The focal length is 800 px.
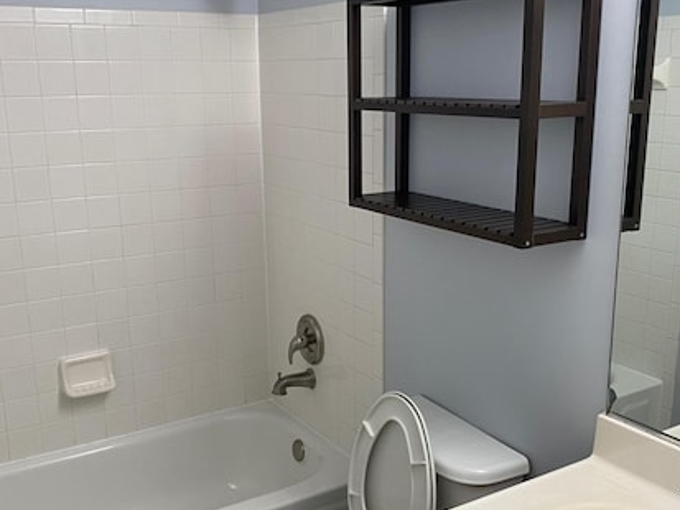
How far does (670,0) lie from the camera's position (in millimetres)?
1532

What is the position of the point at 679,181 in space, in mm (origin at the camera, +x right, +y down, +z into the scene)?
(661, -142, 1562)

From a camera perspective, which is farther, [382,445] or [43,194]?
[43,194]

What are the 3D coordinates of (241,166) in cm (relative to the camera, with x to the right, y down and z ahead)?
(-37, -33, 307)

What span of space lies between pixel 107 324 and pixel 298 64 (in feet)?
3.76

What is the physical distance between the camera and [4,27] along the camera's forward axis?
2.58 metres

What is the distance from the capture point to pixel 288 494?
2557 millimetres

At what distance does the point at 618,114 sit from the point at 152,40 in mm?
1755

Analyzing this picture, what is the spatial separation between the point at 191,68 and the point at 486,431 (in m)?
1.67

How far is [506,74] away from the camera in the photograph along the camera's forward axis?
1.90 meters

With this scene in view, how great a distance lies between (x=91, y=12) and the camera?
271 centimetres

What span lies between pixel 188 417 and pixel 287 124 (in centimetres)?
121

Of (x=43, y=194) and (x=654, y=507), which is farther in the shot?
(x=43, y=194)

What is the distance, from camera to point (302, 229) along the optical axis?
289 centimetres

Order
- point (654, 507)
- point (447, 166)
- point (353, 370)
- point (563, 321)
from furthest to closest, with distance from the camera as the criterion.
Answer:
point (353, 370), point (447, 166), point (563, 321), point (654, 507)

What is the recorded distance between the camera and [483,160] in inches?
79.1

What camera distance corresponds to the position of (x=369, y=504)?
2.15 m

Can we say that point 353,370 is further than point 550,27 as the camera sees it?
Yes

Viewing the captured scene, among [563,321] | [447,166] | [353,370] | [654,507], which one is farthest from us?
[353,370]

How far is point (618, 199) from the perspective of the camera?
5.47 ft

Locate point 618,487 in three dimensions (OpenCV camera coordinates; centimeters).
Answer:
(57, 48, 161)

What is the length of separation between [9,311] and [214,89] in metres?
1.06

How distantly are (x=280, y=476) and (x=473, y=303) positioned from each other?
135cm
